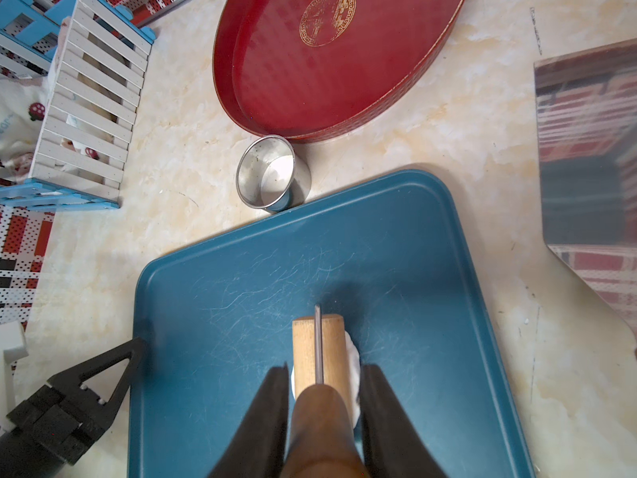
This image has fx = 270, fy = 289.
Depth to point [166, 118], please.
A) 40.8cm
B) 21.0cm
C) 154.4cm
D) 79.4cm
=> A) 40.8cm
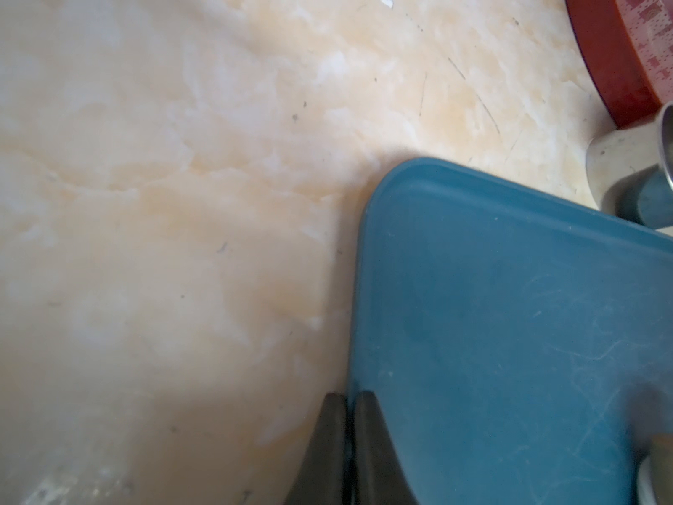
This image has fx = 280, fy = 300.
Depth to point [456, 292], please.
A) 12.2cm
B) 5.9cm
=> A) 12.2cm
